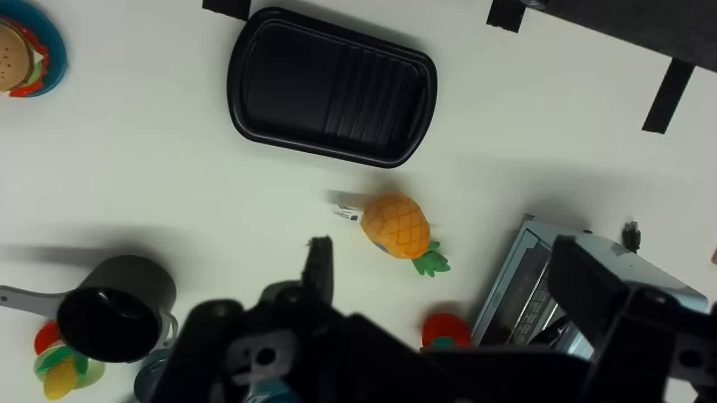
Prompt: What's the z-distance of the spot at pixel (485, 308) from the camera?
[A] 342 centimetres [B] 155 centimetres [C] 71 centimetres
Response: C

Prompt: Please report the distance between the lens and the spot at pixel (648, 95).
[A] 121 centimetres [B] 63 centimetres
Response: B

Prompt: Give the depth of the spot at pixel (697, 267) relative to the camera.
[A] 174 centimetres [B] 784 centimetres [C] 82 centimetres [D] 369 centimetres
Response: C

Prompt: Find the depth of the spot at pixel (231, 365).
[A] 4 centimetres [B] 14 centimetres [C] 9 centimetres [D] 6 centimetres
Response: C

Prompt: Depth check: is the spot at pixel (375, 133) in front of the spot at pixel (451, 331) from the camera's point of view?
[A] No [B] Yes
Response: B

